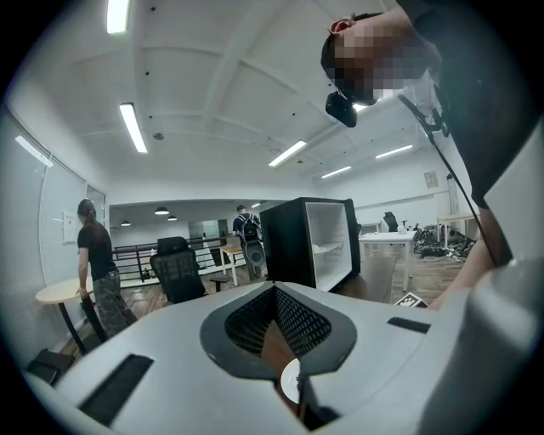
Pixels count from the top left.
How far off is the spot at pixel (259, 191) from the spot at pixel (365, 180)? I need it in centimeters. Best guess: 396.4 cm.
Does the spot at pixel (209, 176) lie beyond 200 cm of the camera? Yes
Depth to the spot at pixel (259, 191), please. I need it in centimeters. I'd estimate 431.8 cm.
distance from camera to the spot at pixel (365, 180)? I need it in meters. That's 4.060 m.
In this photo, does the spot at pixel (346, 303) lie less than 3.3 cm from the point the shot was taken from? No
